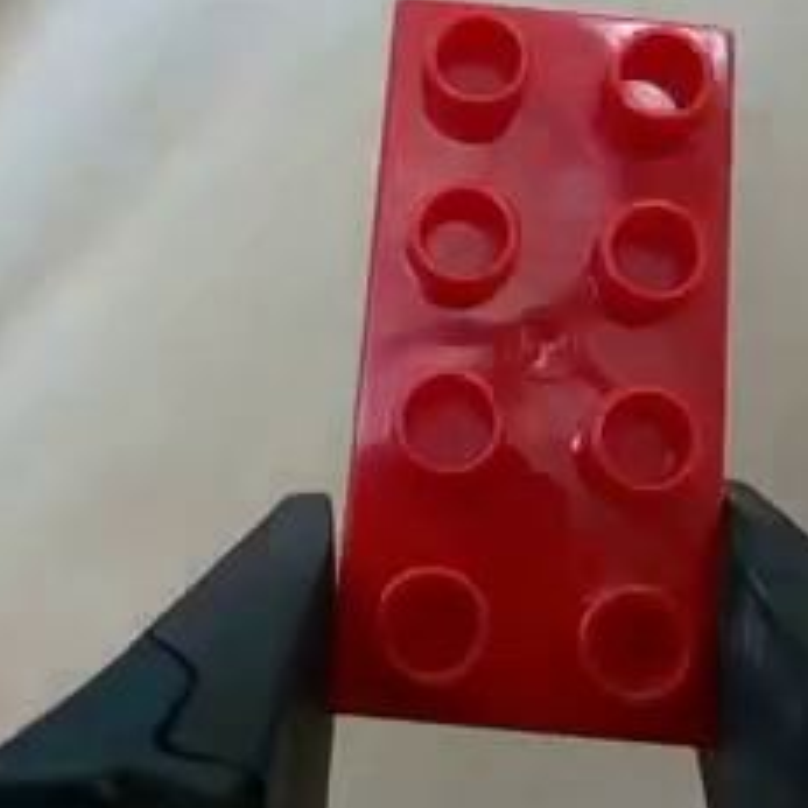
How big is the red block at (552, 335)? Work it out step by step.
Actual size ≈ 6.0 cm
Edges: (520, 726), (579, 15)
Size in the image = sqrt((579 - 520)^2 + (726 - 15)^2) = 713 px
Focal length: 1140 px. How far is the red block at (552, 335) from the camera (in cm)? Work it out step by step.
Depth = focal length * actual size / size in the image = 1140 * 6.0 / 713 = 9.6 cm
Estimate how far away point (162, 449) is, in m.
0.241
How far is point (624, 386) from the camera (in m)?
0.092
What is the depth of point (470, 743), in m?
0.201
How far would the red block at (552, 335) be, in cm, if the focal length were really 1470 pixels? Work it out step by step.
Depth = focal length * actual size / size in the image = 1470 * 6.0 / 713 = 12.4 cm
